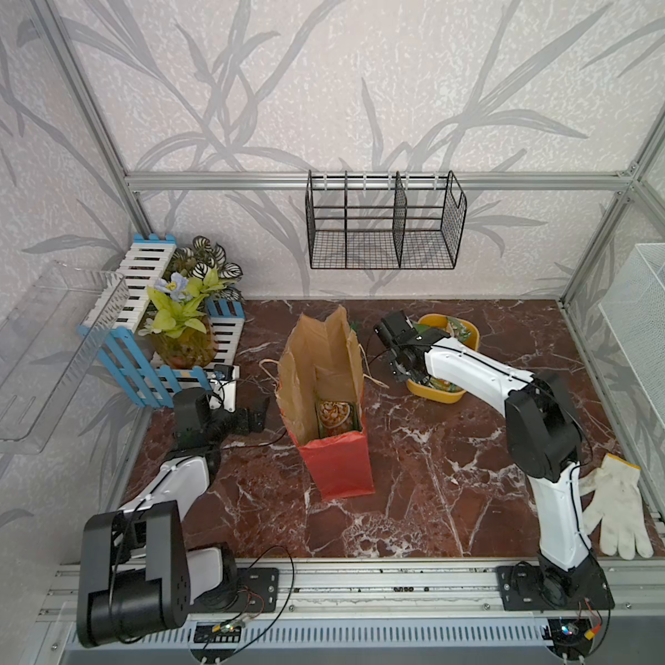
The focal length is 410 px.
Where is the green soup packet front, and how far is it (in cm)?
(336, 417), 95.9 cm
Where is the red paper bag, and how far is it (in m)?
(323, 379), 1.020 m
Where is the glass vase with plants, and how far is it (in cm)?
(198, 269), 89.9 cm
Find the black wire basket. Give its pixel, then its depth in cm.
(353, 221), 107.8 cm
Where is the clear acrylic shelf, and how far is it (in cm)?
(15, 391), 68.5 cm
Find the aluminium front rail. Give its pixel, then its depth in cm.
(288, 589), 75.7 cm
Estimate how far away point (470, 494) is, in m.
0.873
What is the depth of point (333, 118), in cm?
88.1
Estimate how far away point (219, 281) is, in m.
0.919
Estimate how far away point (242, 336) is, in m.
1.150
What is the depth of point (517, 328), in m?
1.172
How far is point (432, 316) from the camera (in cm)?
110.6
